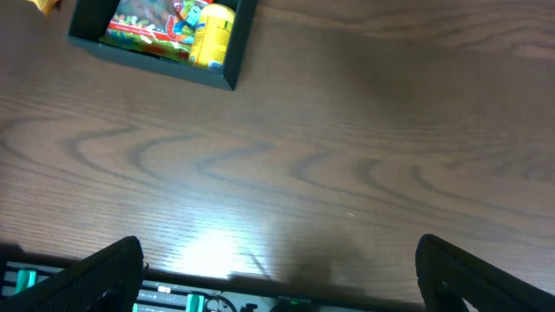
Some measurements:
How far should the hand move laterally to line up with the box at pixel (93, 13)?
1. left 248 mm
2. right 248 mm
1
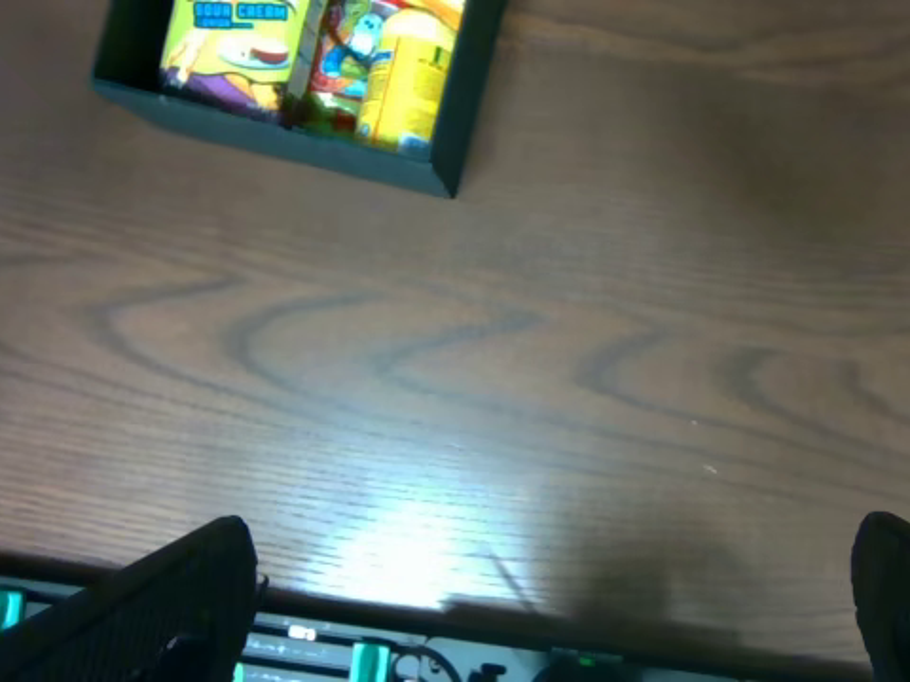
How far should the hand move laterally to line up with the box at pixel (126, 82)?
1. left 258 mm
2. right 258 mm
1
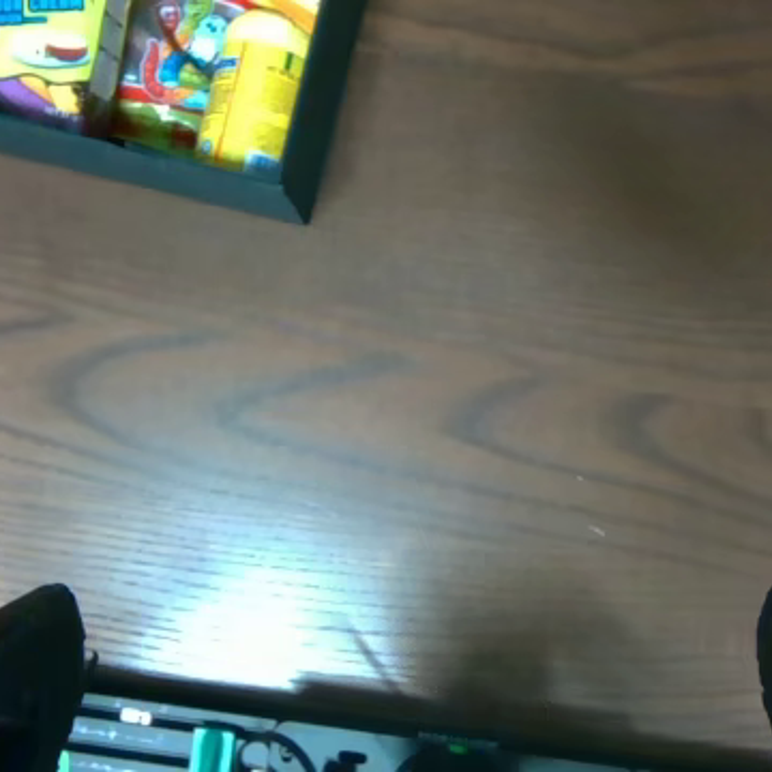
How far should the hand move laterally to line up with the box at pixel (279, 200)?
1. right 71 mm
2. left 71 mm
2
